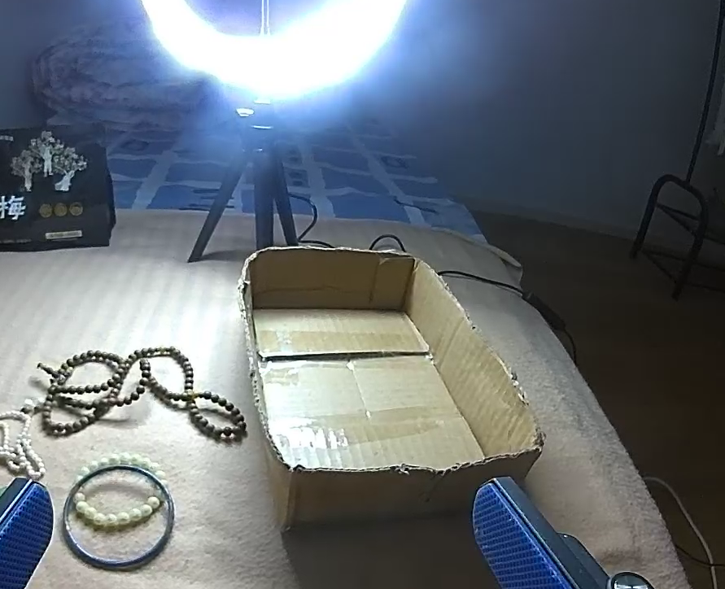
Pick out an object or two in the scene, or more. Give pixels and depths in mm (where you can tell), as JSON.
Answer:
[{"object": "dark bangle", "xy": [119, 511]}, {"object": "empty cardboard box", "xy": [379, 381], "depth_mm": 411}, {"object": "brown bead necklace", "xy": [135, 389]}, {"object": "white bead string", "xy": [5, 442]}]

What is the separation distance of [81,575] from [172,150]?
933mm

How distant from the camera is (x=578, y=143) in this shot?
1.82 metres

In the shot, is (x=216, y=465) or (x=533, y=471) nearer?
(x=216, y=465)

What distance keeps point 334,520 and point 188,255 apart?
385 millimetres

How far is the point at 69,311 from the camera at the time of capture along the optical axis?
0.43 m

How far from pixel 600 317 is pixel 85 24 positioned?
158.7 centimetres

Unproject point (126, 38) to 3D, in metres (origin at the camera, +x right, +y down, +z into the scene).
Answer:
(-0.540, -0.646, 1.014)

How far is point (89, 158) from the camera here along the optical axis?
51.4 centimetres

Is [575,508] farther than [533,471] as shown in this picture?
No

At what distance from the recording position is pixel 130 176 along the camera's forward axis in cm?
81.1

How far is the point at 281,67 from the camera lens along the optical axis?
44.4 centimetres

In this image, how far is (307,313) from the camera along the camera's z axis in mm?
478

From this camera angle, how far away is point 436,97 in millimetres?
1723

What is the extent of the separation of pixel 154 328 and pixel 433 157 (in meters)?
1.57

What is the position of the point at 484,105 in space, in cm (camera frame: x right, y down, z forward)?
(47.6, -70.1, 174.6)

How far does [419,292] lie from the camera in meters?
0.48
